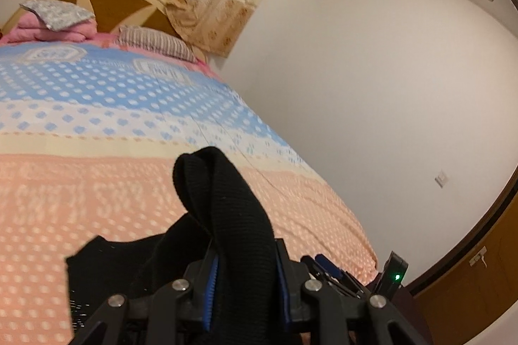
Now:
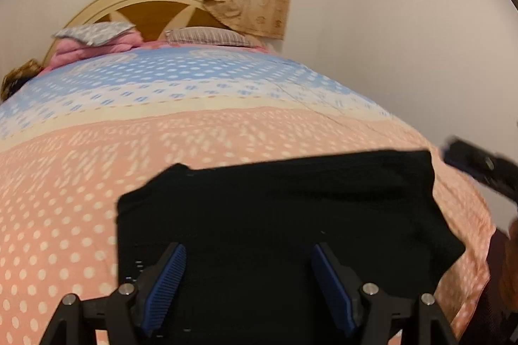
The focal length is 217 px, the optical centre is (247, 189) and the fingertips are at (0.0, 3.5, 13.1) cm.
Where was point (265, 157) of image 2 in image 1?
[167, 222]
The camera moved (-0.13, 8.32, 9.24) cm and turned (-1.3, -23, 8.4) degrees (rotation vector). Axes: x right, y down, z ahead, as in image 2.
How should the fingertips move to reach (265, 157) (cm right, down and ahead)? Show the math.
In image 1: (167, 222)
Lens distortion: small
With the camera's turn undone = (167, 222) rotated by (1.3, 23, -8.4) degrees = (262, 220)
Disparity in y = 220 - 157 = 63 px
Pixels from centre = 220 - 189 = 31 px
Depth = (focal length · move down - pixels from centre · move ahead) / disparity = (217 · 8.32 - 31 · 9.24) / 63 = (1805.44 - 286.44) / 63 = 1519 / 63 = 24.1 cm
Right of the camera = (x - centre x) · depth / focal length = (265 - 247) · 24.1 / 217 = 2.0 cm
Down from the camera = (y - centre y) · depth / focal length = (157 - 189) · 24.1 / 217 = -3.6 cm
From the fingertips = (right, down, depth) - fingertips = (2.0, -3.6, 24.1) - (0.0, 3.5, 13.1) = (2.0, -7.1, 11.0) cm
Would closing now pinch that exact spot? no
